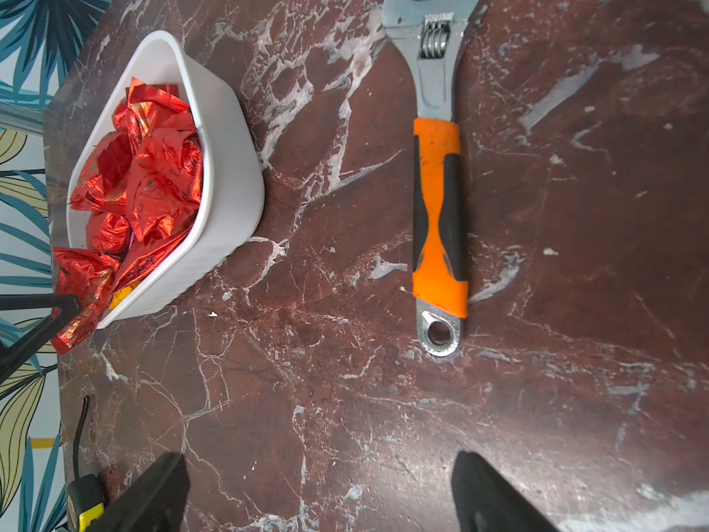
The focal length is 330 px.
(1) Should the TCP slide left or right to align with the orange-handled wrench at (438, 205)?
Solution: Right.
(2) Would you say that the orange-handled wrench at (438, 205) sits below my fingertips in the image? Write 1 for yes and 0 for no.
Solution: 0.
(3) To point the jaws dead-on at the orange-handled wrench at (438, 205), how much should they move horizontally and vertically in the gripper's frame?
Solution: Right: 6.2 cm and up: 4.4 cm.
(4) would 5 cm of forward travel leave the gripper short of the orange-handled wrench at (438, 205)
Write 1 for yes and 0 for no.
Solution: 1
